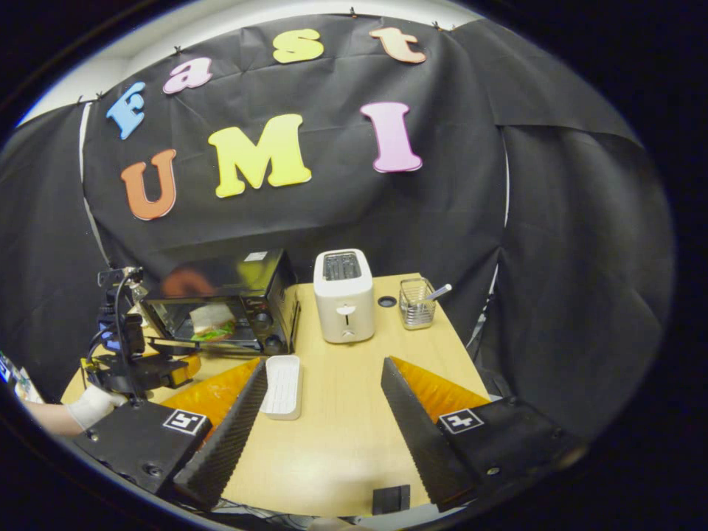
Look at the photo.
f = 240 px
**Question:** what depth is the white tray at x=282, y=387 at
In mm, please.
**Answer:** Roughly 383mm

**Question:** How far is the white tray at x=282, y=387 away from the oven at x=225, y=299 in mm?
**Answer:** Roughly 226mm

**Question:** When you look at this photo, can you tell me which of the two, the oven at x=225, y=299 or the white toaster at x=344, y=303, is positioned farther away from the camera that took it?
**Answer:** The white toaster

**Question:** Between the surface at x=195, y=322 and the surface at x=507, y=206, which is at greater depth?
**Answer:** The surface at x=507, y=206

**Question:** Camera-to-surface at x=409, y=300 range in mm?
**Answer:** Roughly 530mm

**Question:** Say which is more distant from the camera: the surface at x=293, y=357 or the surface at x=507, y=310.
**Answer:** The surface at x=507, y=310

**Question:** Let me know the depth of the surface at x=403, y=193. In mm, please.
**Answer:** Roughly 785mm

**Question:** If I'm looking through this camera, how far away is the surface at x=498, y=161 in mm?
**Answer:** Roughly 710mm

